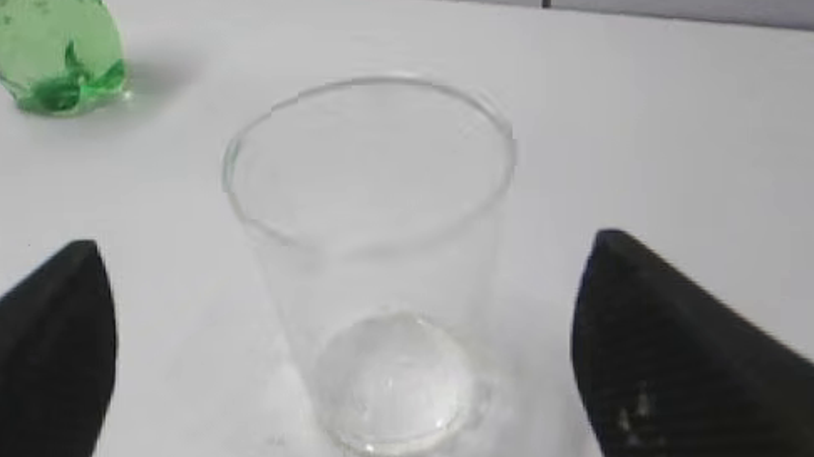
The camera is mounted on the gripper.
(1) What's the end-to-end length of the cup in centimeters? Return JSON.
Solution: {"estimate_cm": 10.8}
(2) Looking at the cup, how wide is it in centimeters? Return JSON.
Solution: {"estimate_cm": 6.3}
(3) The cup — depth in centimeters? Return JSON.
Solution: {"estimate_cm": 26.4}
